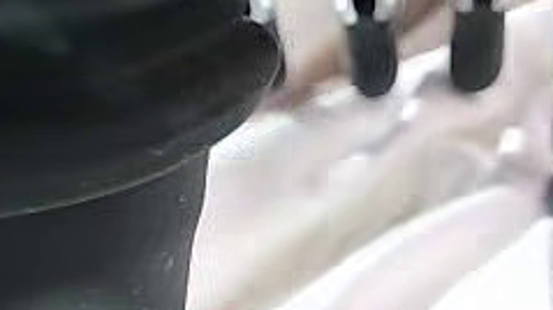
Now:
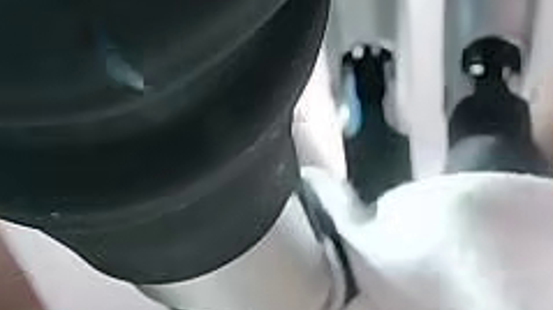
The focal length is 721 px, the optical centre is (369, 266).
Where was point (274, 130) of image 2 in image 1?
on the gripper
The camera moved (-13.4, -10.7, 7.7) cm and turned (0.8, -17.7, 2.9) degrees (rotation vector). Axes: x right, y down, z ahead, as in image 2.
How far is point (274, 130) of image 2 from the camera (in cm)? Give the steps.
In image 1: it moves with the camera, so can't triangulate
Estimated depth ≈ 7.2 cm
